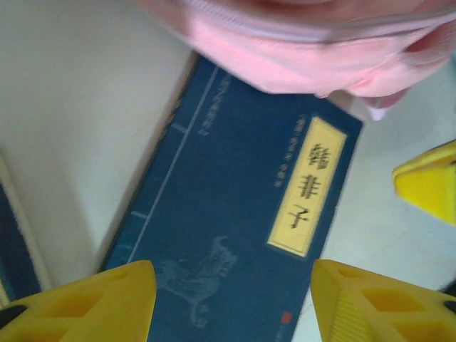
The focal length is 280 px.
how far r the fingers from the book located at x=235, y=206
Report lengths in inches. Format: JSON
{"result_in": 2.9}
